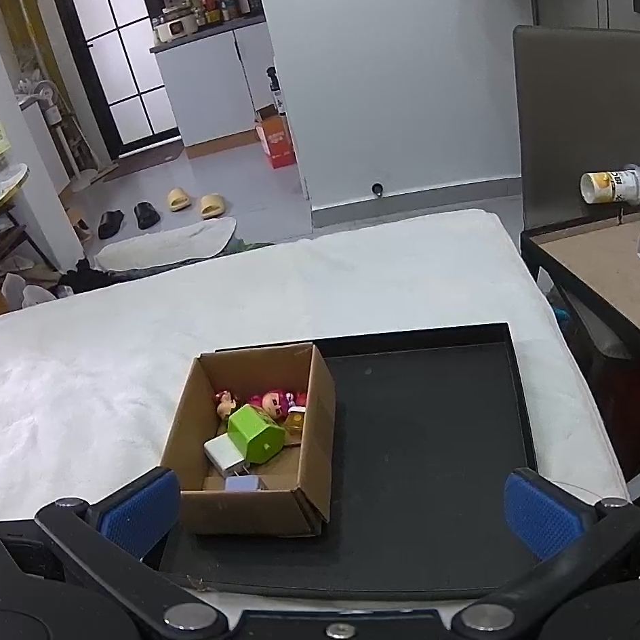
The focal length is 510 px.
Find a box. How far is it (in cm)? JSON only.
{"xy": [290, 503], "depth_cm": 42.9}
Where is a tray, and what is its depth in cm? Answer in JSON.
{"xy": [414, 528], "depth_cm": 47.3}
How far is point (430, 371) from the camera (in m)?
0.618
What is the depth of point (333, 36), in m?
1.417
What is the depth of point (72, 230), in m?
1.961
